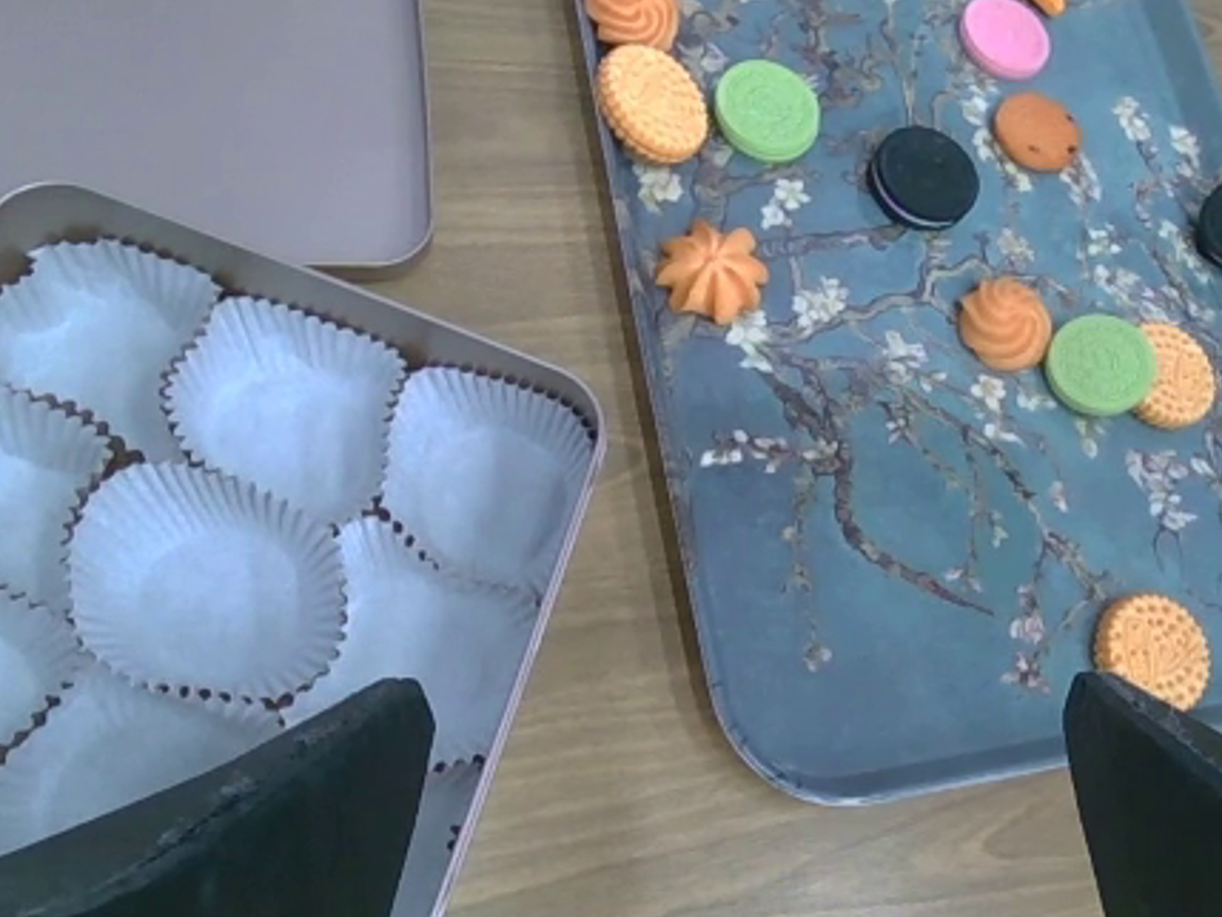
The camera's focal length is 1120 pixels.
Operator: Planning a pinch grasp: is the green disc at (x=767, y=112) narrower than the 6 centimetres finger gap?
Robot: Yes
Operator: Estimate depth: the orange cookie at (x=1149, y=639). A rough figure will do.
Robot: Around 43 centimetres
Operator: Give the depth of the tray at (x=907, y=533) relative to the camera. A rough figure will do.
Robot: Around 42 centimetres
